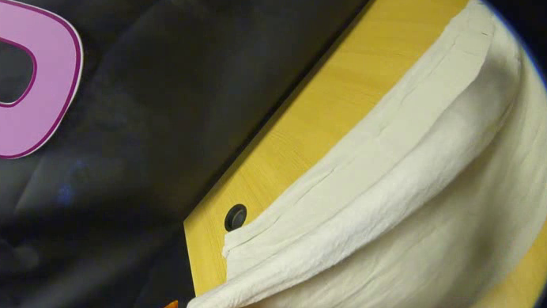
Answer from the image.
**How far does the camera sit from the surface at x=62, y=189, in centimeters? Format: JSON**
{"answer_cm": 28.7}

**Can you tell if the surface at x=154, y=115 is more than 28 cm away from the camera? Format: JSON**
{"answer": true}

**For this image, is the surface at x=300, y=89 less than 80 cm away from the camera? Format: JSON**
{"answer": true}

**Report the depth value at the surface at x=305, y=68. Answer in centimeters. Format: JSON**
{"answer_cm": 50.6}

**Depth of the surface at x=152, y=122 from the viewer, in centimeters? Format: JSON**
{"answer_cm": 36.4}

